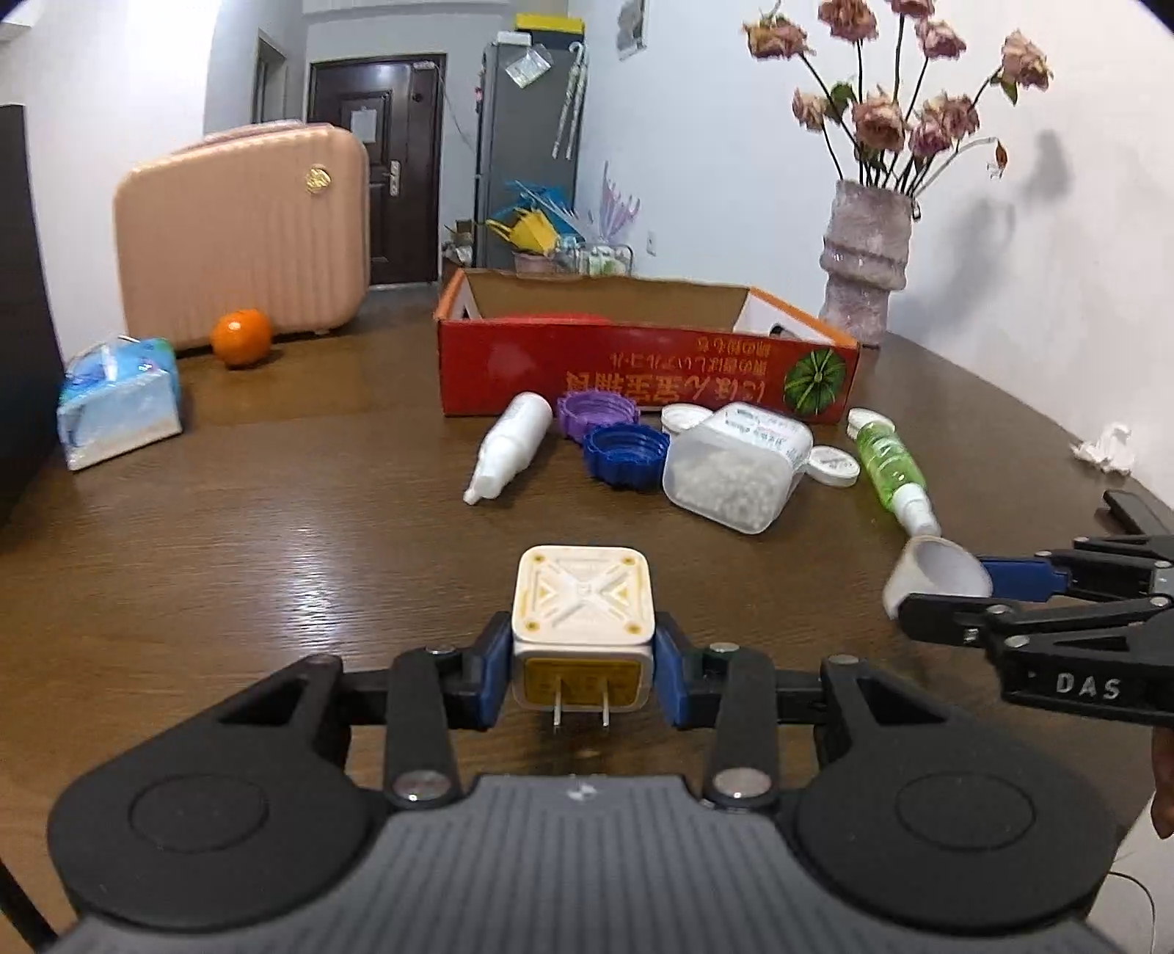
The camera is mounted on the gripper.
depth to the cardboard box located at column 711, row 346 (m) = 0.368
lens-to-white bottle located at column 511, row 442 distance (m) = 0.294
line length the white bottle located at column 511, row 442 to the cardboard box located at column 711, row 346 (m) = 0.165
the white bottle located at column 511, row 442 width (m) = 0.028
